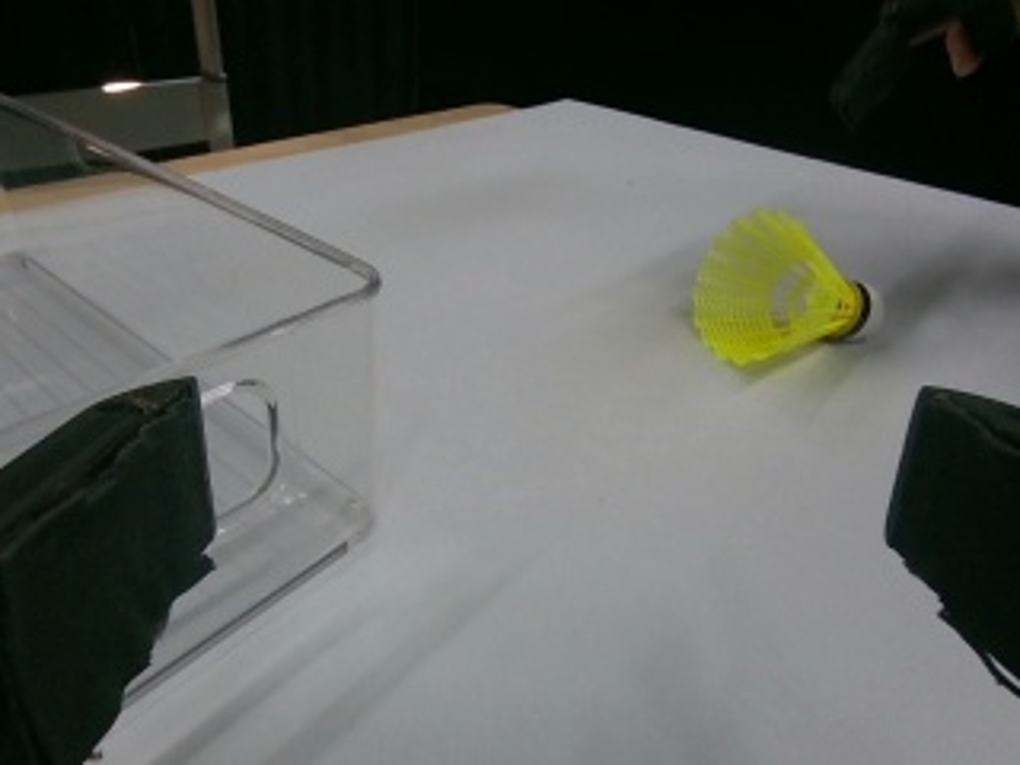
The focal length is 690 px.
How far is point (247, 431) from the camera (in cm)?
18.7
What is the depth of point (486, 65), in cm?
136.7
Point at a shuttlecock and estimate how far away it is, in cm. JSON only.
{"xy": [772, 288], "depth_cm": 29.3}
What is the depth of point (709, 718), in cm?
16.1
